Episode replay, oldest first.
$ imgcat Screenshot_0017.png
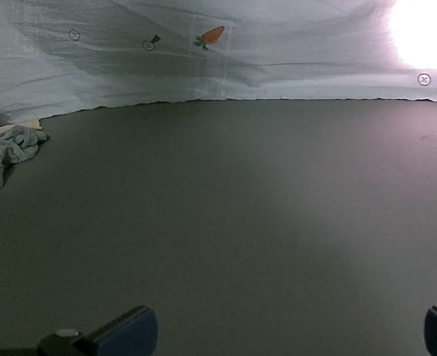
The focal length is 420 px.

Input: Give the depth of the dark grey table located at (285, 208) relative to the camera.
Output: 0.555 meters, roughly.
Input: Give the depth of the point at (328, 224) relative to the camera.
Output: Somewhere near 0.516 meters.
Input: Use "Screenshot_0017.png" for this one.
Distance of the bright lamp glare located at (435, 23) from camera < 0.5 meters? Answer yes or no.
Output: No
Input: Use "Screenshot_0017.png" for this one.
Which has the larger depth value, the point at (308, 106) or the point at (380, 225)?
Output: I think the point at (308, 106).
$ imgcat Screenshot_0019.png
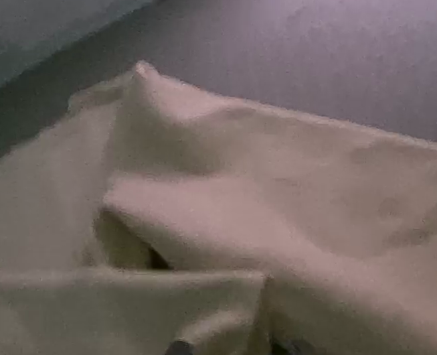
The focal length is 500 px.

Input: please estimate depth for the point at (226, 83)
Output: The depth is 0.336 meters.
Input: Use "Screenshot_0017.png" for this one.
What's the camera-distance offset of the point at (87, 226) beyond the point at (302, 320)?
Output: Looks like 0.180 meters.
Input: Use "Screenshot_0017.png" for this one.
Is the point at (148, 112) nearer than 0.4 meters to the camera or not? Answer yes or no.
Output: No
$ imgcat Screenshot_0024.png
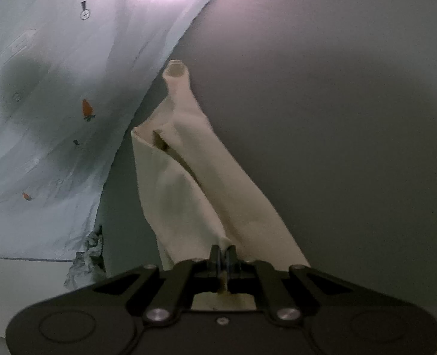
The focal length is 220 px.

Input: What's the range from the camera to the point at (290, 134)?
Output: 0.174 meters.
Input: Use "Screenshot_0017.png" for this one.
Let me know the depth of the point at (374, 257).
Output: 0.457 meters, roughly.
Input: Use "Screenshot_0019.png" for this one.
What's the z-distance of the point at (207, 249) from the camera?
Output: The camera is 0.213 meters from the point at (207, 249).
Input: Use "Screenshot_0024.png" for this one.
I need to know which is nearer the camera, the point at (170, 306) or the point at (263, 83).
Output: Going with the point at (170, 306).
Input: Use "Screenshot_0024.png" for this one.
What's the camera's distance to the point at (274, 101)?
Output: 0.197 meters from the camera.
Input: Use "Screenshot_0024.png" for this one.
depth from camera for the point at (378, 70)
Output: The camera is 0.118 meters from the point at (378, 70).
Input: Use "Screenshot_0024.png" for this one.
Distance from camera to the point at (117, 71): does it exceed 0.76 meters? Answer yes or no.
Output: No
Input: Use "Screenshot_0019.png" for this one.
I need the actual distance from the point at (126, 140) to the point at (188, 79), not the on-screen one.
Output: Looks like 0.077 meters.
